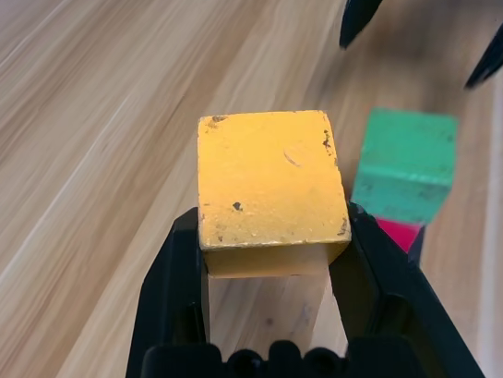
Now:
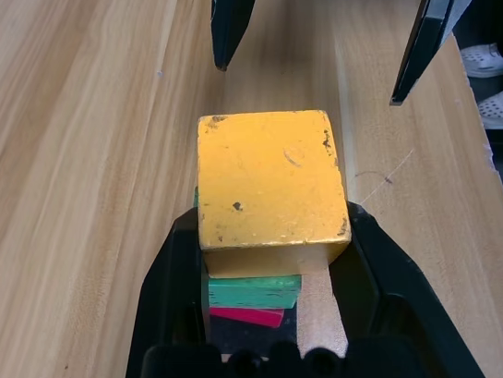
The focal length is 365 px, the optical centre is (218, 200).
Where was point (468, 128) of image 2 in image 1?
out of view
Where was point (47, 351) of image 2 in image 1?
hidden
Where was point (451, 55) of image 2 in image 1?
out of view
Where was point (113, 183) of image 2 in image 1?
hidden
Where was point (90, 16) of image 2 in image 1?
[267, 0]
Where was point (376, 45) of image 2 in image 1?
out of view
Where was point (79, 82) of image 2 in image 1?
[252, 50]
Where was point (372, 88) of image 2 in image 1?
out of view
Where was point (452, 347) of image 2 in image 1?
on the gripper
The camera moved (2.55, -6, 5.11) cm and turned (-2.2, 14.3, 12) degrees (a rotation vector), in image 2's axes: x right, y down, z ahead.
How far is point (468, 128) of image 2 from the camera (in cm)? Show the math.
Match in image 1: out of view, so can't triangulate
Depth ≈ 23.5 cm
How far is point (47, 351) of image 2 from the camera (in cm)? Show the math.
Match in image 1: hidden, so can't triangulate
Depth ≈ 19.6 cm
